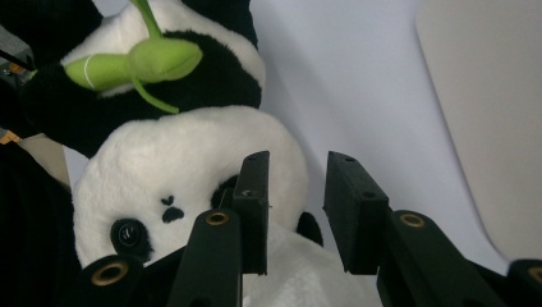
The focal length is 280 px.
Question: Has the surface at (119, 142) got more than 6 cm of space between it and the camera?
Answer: Yep.

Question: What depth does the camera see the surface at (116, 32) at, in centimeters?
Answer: Around 16.4 cm.

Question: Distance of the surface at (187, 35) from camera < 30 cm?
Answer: Yep.

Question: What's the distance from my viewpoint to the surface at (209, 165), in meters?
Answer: 0.126 m from the camera.

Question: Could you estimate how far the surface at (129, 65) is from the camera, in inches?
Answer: Looks like 5.3 in.

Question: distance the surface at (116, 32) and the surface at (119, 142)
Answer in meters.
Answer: That's roughly 0.077 m.

